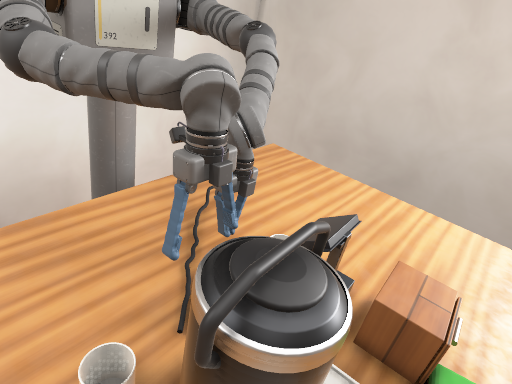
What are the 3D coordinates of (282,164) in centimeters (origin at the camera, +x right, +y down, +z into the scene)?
(10.7, -11.1, 136.2)

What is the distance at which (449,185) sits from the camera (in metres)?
2.12

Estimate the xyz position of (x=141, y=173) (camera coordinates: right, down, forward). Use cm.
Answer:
(-79.5, -12.8, 234.3)

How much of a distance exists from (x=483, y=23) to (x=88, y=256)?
7.133ft

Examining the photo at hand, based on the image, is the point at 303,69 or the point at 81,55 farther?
the point at 303,69

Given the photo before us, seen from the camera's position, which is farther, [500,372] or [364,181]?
[364,181]

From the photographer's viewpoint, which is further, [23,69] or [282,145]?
[282,145]

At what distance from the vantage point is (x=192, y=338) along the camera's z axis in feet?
1.26

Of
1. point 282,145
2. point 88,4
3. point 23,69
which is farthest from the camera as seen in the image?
point 282,145

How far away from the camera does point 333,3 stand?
223.1 centimetres

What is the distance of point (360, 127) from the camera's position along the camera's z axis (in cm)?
235.6

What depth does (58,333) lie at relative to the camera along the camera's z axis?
0.56 meters

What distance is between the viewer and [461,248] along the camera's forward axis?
1.05 m

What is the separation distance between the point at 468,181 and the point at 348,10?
4.326 feet

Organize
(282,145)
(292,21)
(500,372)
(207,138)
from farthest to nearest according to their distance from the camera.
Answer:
(282,145) → (292,21) → (500,372) → (207,138)

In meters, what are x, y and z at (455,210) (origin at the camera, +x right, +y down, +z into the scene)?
(1.268, 0.118, 2.143)

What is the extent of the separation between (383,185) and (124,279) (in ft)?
6.77

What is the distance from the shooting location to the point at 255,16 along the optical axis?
8.431 feet

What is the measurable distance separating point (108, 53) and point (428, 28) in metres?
2.05

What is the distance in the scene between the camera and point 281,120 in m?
2.72

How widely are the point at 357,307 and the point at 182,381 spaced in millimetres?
440

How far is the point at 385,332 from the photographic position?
60.7cm

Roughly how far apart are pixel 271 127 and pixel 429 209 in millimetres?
1337
